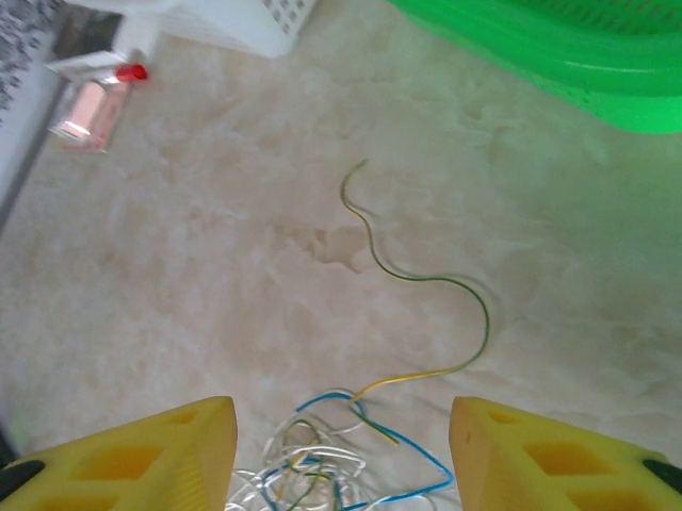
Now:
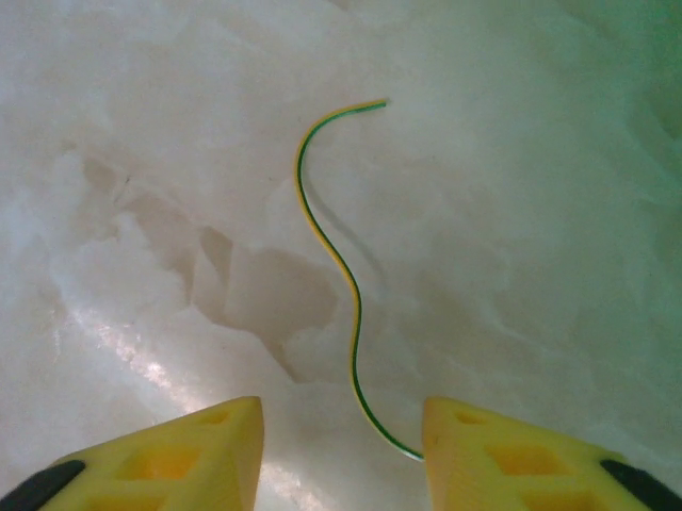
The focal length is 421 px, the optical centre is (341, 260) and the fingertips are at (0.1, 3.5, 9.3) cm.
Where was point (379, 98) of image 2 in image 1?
[363, 159]
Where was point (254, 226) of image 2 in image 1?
[330, 222]
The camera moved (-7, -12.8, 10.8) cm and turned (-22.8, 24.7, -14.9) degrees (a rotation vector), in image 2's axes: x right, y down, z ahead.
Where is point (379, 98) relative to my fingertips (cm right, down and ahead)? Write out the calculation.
Same point in image 1: (363, 159)
Lens distortion: small
Without the rotation = (363, 159) rotated by (22.8, -24.7, 14.9) degrees = (218, -80)
Shift in y = -80 - 98 = -178 px
Pixels from centre = -80 - 260 = -340 px
Depth = (focal length × move down - pixels from centre × move ahead) / shift = (421 × (-12.8) - (-340) × 10.8) / (-178) = (-5388.8 - (-3672)) / (-178) = -1716.8 / (-178) = 9.6 cm
Right of the camera = (x - centre x) × depth / focal length = (379 - 341) × 9.6 / 421 = 0.9 cm
Down from the camera = (y - centre y) × depth / focal length = (98 - 260) × 9.6 / 421 = -3.7 cm
From the fingertips = (right, down, depth) - fingertips = (0.9, -3.7, 9.6) - (0.1, 3.5, 9.3) = (0.8, -7.2, 0.3) cm
Between the fingers? no
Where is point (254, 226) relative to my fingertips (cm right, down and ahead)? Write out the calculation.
Same point in image 1: (330, 222)
Lens distortion: small
Without the rotation = (330, 222) rotated by (22.8, -24.7, 14.9) degrees = (158, -11)
Shift in y = -11 - 226 = -237 px
Pixels from centre = -11 - 260 = -271 px
Depth = (focal length × move down - pixels from centre × move ahead) / shift = (421 × (-12.8) - (-271) × 10.8) / (-237) = (-5388.8 - (-2926.8)) / (-237) = -2462 / (-237) = 10.4 cm
Right of the camera = (x - centre x) × depth / focal length = (254 - 341) × 10.4 / 421 = -2.1 cm
Down from the camera = (y - centre y) × depth / focal length = (226 - 260) × 10.4 / 421 = -0.8 cm
From the fingertips = (right, down, depth) - fingertips = (-2.1, -0.8, 10.4) - (0.1, 3.5, 9.3) = (-2.2, -4.3, 1.1) cm
Between the fingers? no
